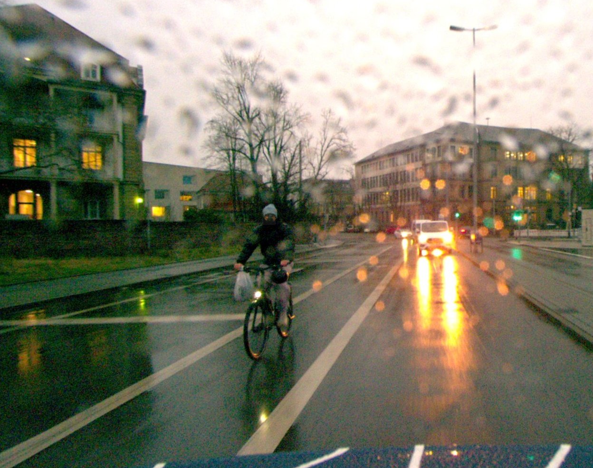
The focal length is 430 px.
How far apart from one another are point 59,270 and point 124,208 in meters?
30.8

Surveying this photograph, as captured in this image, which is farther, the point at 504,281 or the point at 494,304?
the point at 504,281

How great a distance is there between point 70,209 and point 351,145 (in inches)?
1093

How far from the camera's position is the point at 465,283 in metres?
11.5

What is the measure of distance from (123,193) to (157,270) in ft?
102

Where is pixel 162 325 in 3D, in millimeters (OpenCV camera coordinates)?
(-2284, 1720, 9237)

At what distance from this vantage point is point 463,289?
10347 mm

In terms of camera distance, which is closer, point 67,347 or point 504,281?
point 67,347

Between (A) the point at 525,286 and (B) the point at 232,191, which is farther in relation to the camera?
(B) the point at 232,191

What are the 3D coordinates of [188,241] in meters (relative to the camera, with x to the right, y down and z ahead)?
(-7.80, 0.64, 39.14)

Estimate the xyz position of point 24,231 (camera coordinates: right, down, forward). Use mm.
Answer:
(-16823, -205, 35132)

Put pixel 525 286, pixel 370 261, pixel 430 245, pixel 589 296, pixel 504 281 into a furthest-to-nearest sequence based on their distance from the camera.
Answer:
1. pixel 430 245
2. pixel 370 261
3. pixel 504 281
4. pixel 525 286
5. pixel 589 296

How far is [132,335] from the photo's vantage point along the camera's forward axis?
8640 mm

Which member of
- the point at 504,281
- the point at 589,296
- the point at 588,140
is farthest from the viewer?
the point at 588,140

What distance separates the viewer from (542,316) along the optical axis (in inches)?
251

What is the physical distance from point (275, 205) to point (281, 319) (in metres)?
40.0

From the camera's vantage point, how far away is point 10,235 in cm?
3498

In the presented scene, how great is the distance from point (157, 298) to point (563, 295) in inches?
411

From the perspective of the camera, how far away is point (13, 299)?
43.7 feet

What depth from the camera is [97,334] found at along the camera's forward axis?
8886 mm

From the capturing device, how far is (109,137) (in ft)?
159

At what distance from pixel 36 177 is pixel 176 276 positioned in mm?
31741

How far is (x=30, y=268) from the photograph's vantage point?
61.7 feet
